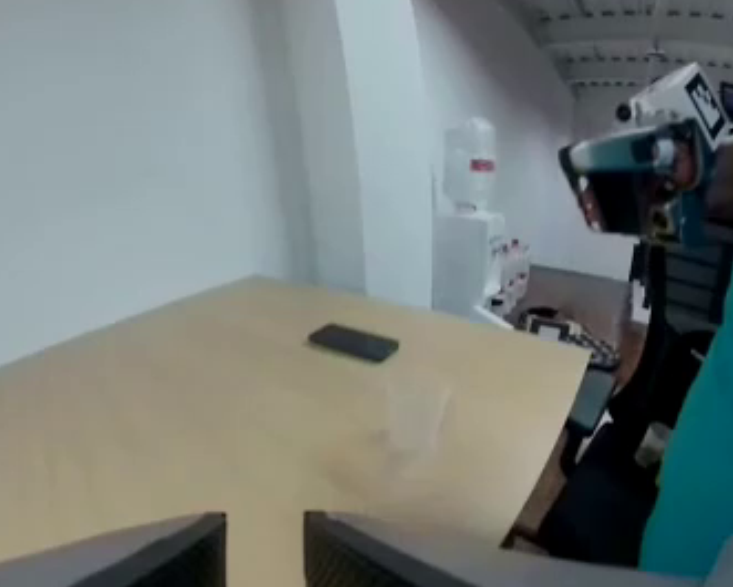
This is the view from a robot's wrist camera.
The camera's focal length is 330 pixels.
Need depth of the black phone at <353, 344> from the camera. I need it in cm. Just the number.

57.8

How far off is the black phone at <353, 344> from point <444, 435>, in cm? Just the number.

24.6

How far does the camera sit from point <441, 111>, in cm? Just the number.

201.6

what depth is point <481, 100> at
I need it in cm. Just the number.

242.9

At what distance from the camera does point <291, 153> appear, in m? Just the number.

1.192

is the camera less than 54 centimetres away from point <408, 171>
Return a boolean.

False

